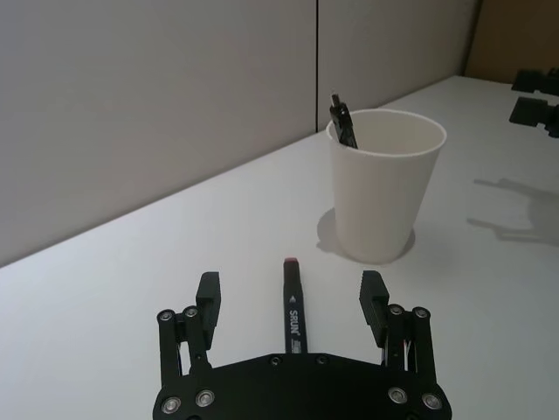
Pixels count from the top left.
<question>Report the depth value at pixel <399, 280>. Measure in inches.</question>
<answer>about 11.2 in</answer>
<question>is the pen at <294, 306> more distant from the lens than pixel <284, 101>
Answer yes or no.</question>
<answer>no</answer>
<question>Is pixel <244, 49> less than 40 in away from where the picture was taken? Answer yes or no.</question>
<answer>yes</answer>
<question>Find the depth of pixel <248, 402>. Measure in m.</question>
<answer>about 0.112 m</answer>
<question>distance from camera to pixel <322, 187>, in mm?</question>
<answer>about 409 mm</answer>
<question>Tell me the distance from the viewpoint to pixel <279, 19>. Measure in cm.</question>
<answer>about 42.2 cm</answer>
